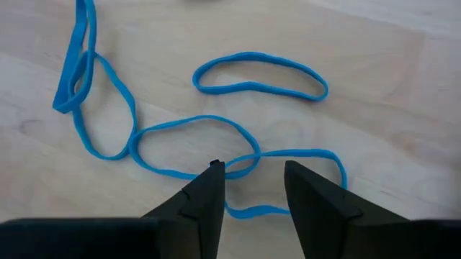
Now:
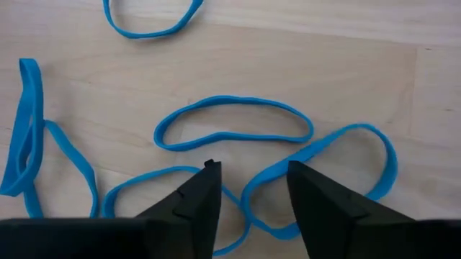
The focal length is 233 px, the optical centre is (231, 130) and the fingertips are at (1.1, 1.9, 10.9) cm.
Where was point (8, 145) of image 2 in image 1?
[60, 72]
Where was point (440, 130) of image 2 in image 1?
[430, 106]
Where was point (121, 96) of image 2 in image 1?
[165, 42]
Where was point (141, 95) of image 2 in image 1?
[183, 43]
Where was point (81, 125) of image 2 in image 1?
[126, 63]
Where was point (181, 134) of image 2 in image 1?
[216, 80]
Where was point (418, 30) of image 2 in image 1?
[427, 22]
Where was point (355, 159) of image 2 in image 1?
[359, 120]
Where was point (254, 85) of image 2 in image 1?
[282, 48]
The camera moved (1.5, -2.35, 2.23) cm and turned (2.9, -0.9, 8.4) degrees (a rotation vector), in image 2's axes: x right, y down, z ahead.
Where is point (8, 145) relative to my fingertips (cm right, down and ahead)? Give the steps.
Match in image 1: (60, 72)
Lens distortion: small
Corrected for the turn = (60, 72) rotated by (-2.9, 0.9, -8.4) degrees = (61, 110)
Disparity in x = 61 − 8 = 53 px
Pixels from centre = 61 − 231 = -170 px
Depth = (focal length × move right − pixels from centre × move ahead) / disparity = (233 × 1.5 − (-170) × 2.23) / 53 = (349.5 − (-379.1)) / 53 = 728.6 / 53 = 13.7 cm
Right of the camera ≈ -13.3 cm
Down from the camera ≈ 0.9 cm
From the fingertips = (right, down, depth) − fingertips = (-13.3, 0.9, 13.7) − (1.1, 1.9, 10.9) = (-14.4, -1.0, 2.8) cm
Is that point where the fingertips would close? no
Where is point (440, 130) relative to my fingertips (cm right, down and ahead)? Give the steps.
Match in image 1: (430, 106)
Lens distortion: small
Corrected for the turn = (430, 106) rotated by (-2.9, 0.9, -8.4) degrees = (430, 88)
Disparity in y = 88 − 130 = -42 px
Pixels from centre = 88 − 130 = -42 px
Depth = (focal length × move down − pixels from centre × move ahead) / disparity = (233 × (-2.35) − (-42) × 2.23) / (-42) = (-547.55 − (-93.66)) / (-42) = -453.89 / (-42) = 10.8 cm
Right of the camera = (x − centre x) × depth / focal length = (440 − 231) × 10.8 / 233 = 9.7 cm
Down from the camera = (y − centre y) × depth / focal length = (130 − 130) × 10.8 / 233 = 0.0 cm
From the fingertips = (right, down, depth) − fingertips = (9.7, 0.0, 10.8) − (1.1, 1.9, 10.9) = (8.6, -1.9, -0.1) cm
Is that point where the fingertips would close? no
